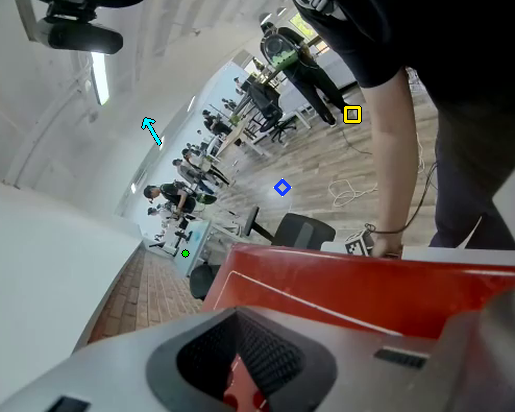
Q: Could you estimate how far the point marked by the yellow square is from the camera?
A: 2.15 m
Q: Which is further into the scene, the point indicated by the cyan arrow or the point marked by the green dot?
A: the point indicated by the cyan arrow
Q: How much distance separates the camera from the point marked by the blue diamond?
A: 2.41 m
